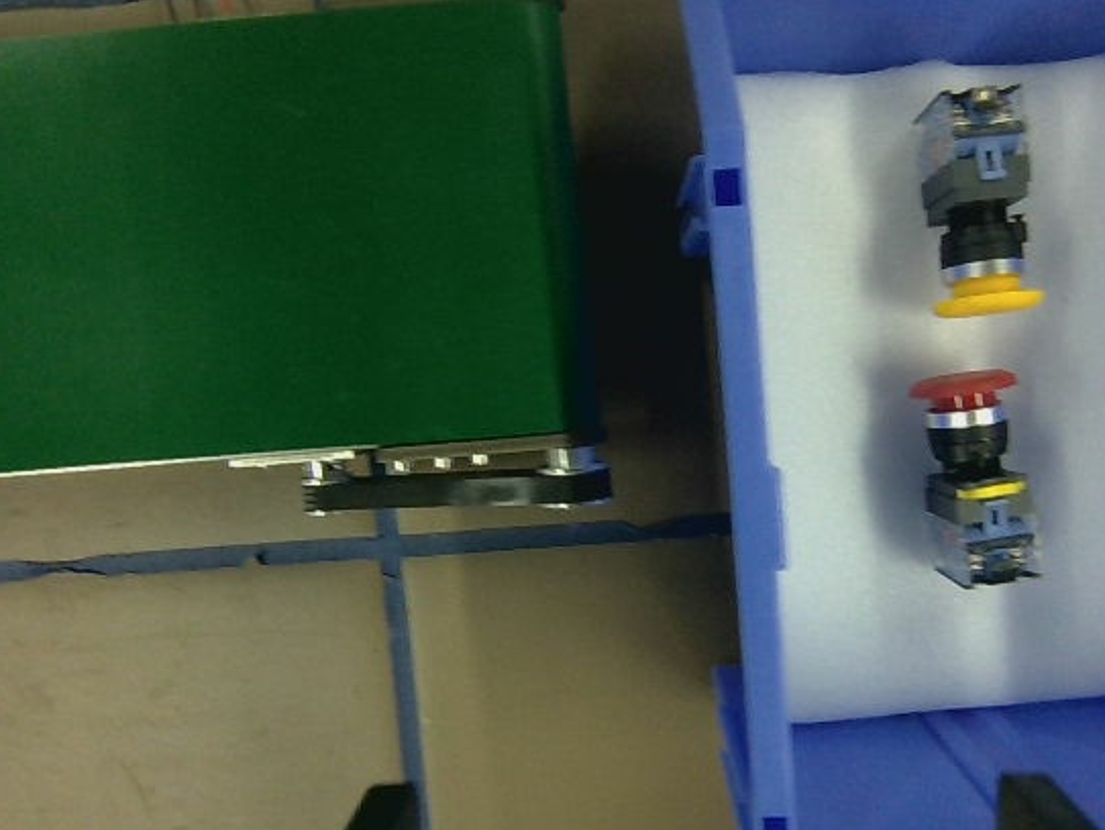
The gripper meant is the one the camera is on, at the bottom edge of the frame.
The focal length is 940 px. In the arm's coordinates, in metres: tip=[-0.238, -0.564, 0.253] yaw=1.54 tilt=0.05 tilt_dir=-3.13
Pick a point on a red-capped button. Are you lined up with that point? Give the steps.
Red-capped button: at (961, 390)
Spot straight below the gripper: (663, 565)
Gap right in the picture ≈ 0.113 m
Gap up in the picture ≈ 0.073 m
Picture right, in the arm's axes = (cos(yaw), sin(yaw)) = (cos(1.54), sin(1.54)) = (0.031, 1.000)
Picture up, in the arm's axes = (-sin(yaw), cos(yaw)) = (-1.000, 0.031)
Move = gap right · picture right + gap up · picture up = 0.113 · (0.031, 1.000) + 0.073 · (-1.000, 0.031) = (-0.069, 0.115) m
Target = tip + move = (-0.238, -0.564) + (-0.069, 0.115) = (-0.307, -0.449) m
Length of the move = √((-0.069)² + 0.115²) = 0.134 m
Lined up (within 0.02 m)? 0.134 ≥ 0.02, so no
